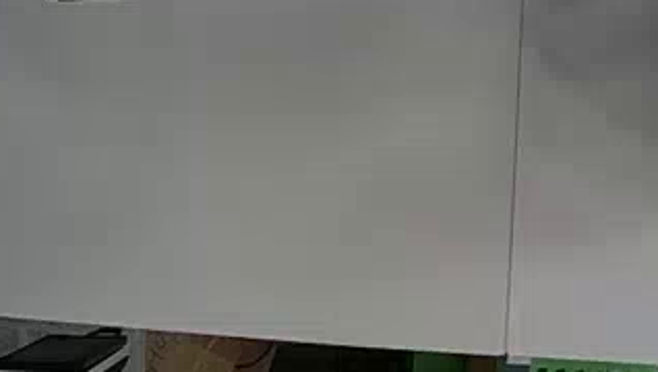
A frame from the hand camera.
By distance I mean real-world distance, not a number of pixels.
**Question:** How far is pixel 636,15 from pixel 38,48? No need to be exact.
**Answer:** 521 millimeters

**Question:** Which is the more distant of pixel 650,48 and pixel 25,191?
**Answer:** Pixel 25,191

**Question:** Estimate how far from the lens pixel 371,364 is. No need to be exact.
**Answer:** 1263 millimeters

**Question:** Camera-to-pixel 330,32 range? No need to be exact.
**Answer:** 375 millimeters

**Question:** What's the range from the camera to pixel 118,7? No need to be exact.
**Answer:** 401 millimeters

